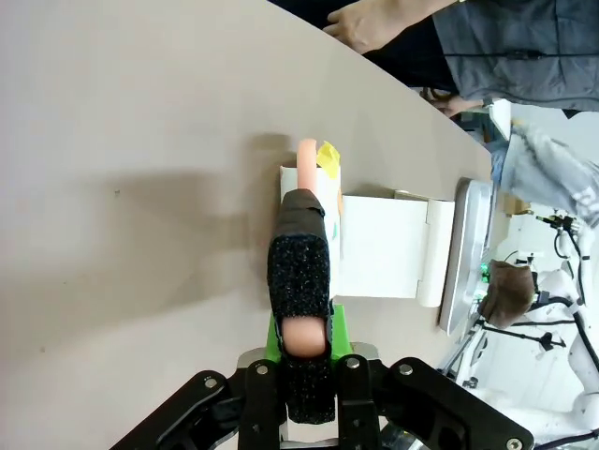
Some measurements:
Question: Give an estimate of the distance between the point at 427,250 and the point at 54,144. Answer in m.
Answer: 0.314 metres

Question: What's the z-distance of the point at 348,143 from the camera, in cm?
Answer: 30.8 centimetres

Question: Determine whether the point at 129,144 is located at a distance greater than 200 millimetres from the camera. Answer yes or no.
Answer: no

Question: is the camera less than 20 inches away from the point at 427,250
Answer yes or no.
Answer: yes

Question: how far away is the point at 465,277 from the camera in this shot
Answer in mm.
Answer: 870 millimetres

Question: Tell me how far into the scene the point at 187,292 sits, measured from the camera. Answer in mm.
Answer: 203 millimetres

